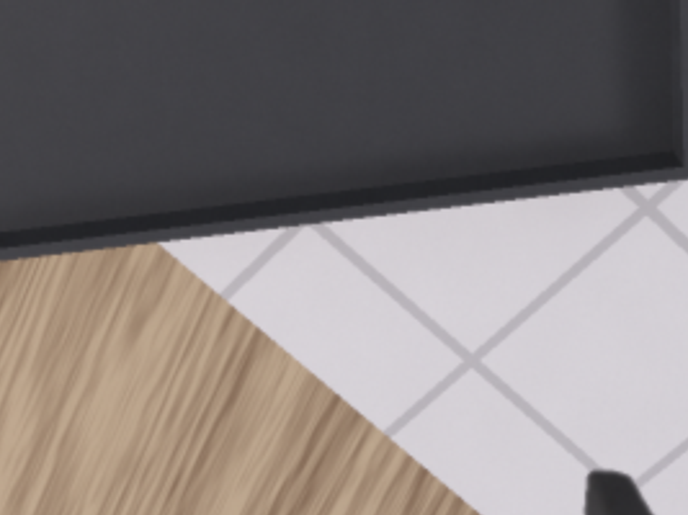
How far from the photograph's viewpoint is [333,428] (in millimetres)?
332

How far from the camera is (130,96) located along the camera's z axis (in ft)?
0.970

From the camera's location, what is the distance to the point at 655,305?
0.322 metres

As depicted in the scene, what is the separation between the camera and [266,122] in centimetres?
29.9

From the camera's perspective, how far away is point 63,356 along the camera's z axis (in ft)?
1.057

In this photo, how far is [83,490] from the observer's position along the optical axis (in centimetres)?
33.6

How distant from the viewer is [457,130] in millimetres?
302
